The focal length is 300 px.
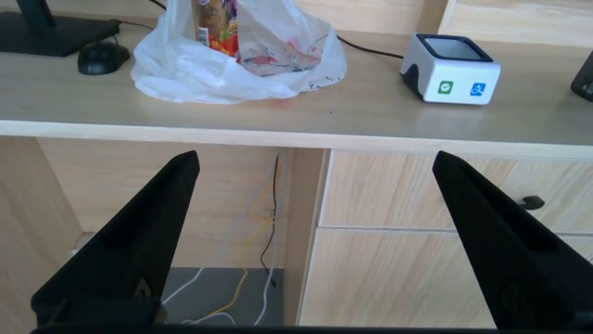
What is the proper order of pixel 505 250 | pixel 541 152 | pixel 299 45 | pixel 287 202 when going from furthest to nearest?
pixel 287 202
pixel 299 45
pixel 541 152
pixel 505 250

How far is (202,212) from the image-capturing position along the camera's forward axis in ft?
3.29

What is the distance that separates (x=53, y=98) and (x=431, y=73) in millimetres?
462

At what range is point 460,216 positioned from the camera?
0.11 metres

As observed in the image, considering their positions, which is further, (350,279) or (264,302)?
(264,302)

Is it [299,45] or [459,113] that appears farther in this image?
[299,45]

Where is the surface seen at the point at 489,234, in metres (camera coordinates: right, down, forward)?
(0.059, 0.018, 0.090)

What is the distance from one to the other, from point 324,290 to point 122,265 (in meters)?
0.49

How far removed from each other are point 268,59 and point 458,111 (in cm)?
27.8

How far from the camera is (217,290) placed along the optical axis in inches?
43.27

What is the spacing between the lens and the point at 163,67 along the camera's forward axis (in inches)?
14.45

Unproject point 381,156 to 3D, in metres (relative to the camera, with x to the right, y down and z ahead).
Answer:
(0.101, -0.020, 0.348)

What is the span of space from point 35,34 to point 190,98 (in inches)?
13.92

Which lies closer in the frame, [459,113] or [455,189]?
[455,189]

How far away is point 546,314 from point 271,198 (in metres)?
0.89

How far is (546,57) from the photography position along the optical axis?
599 mm

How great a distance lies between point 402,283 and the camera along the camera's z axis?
20.64 inches

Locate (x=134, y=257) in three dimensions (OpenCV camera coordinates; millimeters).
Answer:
(-39, 20, 74)

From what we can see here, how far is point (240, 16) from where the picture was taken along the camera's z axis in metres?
0.51

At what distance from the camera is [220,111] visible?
349 millimetres

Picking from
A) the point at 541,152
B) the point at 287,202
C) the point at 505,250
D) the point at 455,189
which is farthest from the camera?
the point at 287,202

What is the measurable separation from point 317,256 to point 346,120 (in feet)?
0.73

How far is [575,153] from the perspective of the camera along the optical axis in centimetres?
35.3
